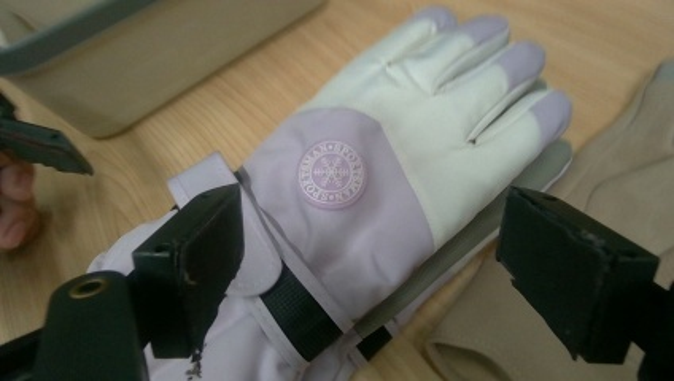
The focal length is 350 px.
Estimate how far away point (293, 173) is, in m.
0.146
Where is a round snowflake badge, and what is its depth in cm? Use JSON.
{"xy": [331, 173], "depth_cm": 14.1}
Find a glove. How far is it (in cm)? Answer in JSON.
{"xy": [380, 169], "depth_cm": 14.3}
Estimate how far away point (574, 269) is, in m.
0.068
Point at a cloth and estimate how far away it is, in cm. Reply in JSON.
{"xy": [491, 342], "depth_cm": 15.6}
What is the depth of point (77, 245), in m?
0.227
